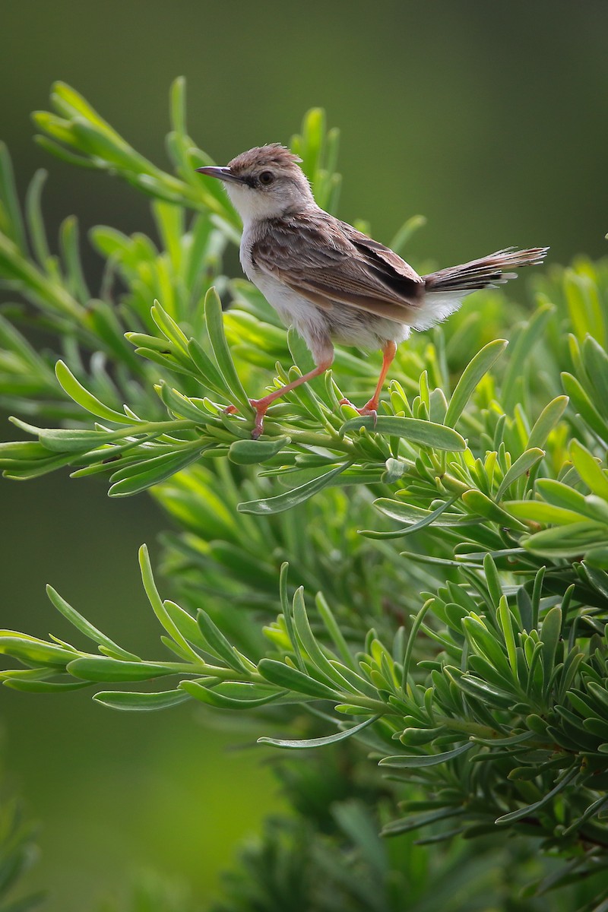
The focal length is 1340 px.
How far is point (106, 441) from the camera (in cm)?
25.8
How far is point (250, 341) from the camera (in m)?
0.32
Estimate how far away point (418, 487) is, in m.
0.27
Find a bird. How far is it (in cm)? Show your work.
Position in the image: (338, 270)
Endpoints: (196, 169), (434, 323)
Size in pixels = √((434 − 196)² + (323 − 169)²) = 283 px
Physical size ≈ 7.9 cm
Distance = focal length × physical size ÷ size in pixels = 1340 × 7.9 ÷ 283 = 37.4 cm
